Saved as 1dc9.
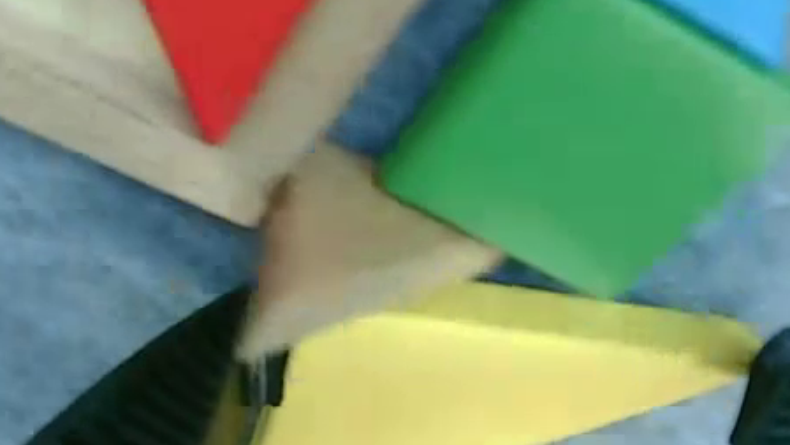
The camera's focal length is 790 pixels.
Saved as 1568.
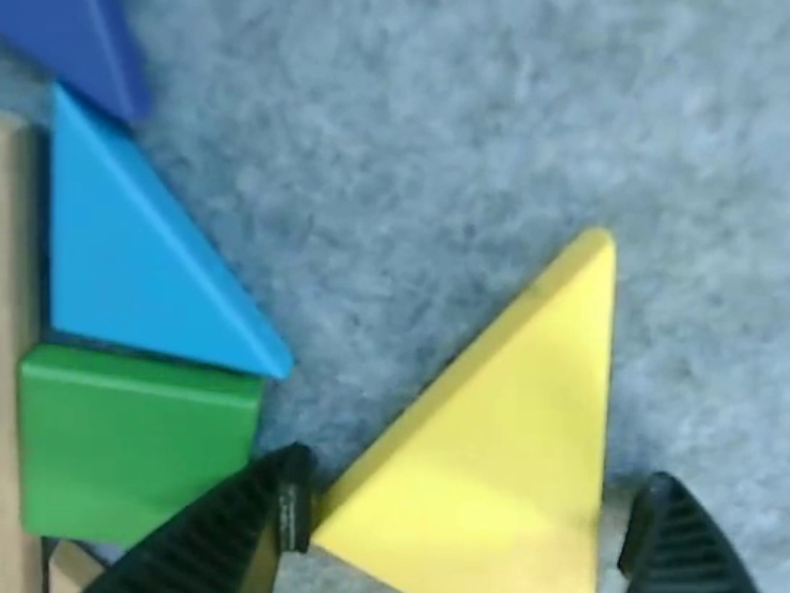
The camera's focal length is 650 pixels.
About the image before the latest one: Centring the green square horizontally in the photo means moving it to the left.
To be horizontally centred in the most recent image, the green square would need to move right.
